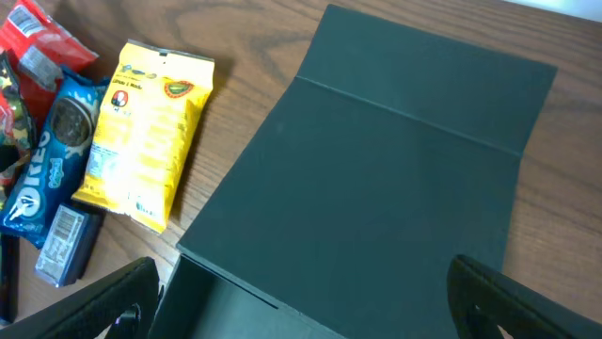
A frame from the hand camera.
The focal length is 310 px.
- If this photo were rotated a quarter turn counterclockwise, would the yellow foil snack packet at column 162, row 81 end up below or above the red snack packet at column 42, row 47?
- above
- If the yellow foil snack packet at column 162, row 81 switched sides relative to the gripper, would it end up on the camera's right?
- yes
